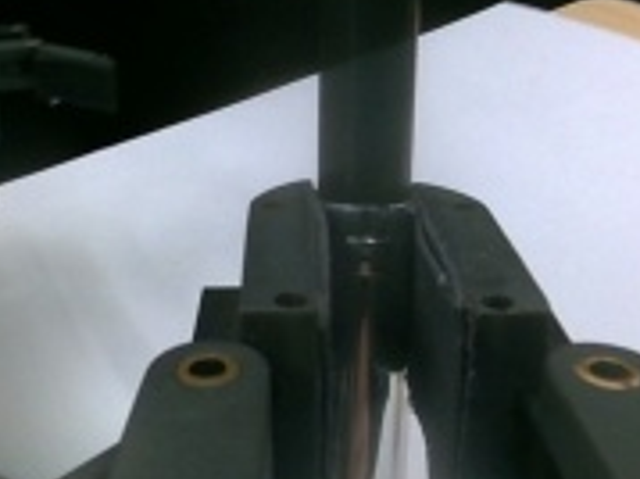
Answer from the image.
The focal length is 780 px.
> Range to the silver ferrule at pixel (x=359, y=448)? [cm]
9.4
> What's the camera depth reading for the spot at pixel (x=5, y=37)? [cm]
34.1
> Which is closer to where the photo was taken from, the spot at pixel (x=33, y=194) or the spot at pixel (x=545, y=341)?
spot at pixel (x=545, y=341)
